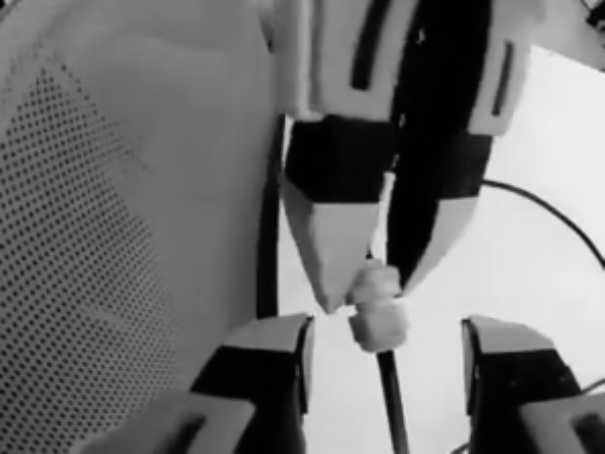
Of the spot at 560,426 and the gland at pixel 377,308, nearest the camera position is the spot at 560,426.
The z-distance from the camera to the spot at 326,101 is 72 millimeters.
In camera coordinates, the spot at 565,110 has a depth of 429 millimeters.
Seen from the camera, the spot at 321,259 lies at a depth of 93 millimeters.
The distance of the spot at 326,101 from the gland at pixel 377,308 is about 66 millimeters.
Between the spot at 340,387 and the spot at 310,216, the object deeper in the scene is the spot at 340,387.
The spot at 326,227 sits 88 millimeters from the camera.
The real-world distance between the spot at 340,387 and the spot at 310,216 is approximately 218 millimeters.
